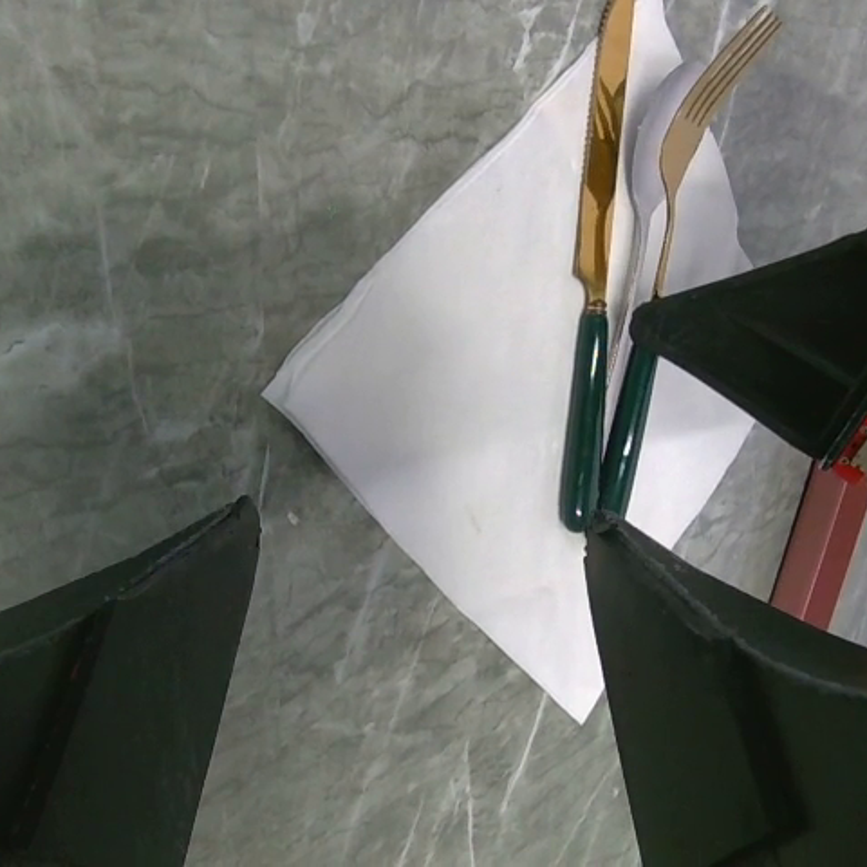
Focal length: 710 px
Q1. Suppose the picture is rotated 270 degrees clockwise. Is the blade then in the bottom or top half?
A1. top

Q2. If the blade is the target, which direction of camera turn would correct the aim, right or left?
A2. right

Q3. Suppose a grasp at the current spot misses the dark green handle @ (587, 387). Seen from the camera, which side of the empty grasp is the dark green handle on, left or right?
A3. right

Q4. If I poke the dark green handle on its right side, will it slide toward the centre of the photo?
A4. yes

